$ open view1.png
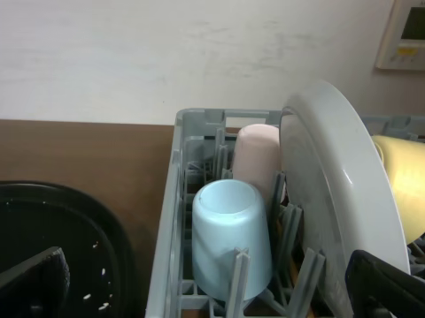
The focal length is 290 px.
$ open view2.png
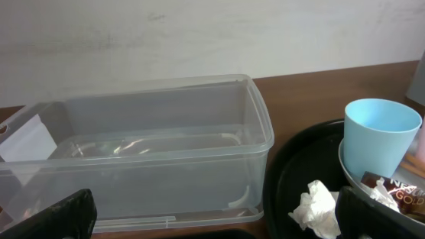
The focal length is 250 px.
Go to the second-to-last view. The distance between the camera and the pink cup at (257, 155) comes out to 32.0 cm.
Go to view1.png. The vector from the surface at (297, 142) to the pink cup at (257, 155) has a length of 11.9 cm.
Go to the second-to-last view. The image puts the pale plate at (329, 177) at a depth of 15.1 cm.
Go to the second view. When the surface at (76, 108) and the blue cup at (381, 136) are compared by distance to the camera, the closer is the blue cup at (381, 136).
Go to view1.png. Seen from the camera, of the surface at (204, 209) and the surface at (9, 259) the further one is the surface at (9, 259).
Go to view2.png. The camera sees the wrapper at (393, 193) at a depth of 26.3 cm.
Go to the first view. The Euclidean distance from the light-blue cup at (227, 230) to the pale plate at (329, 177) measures 8.9 cm.
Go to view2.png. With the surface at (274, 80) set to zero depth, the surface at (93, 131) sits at -18.0 cm.
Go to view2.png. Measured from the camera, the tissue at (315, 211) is 24.1 cm away.
